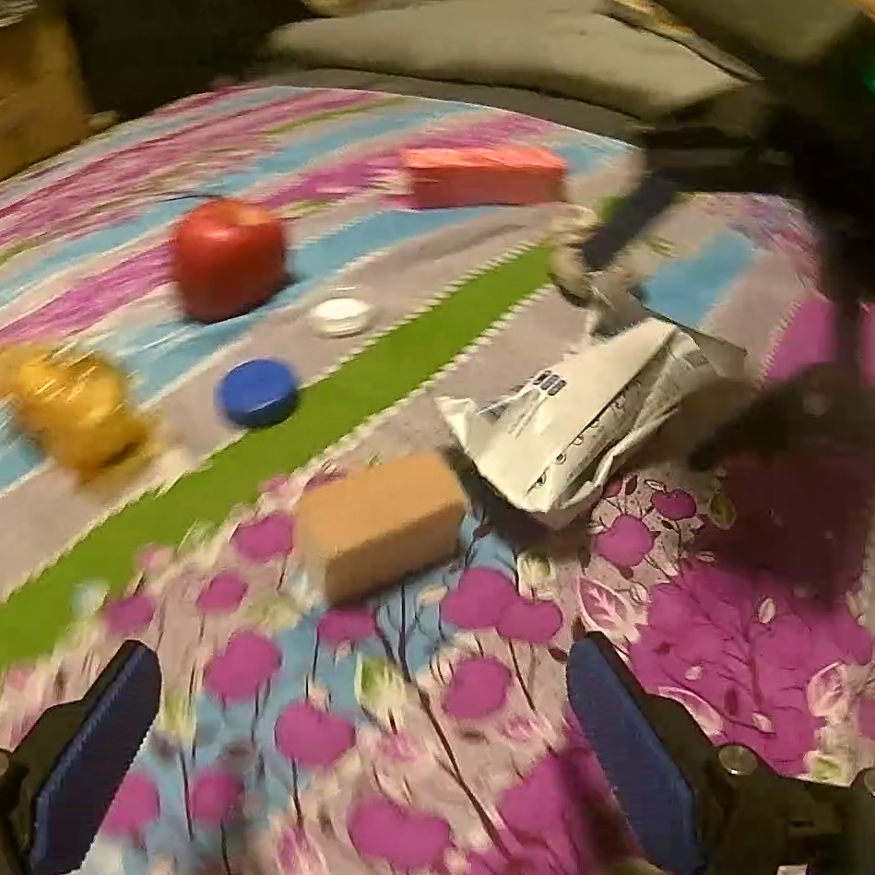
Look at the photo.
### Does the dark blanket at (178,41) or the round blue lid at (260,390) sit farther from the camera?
The dark blanket.

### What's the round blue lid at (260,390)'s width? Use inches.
1.5 inches.

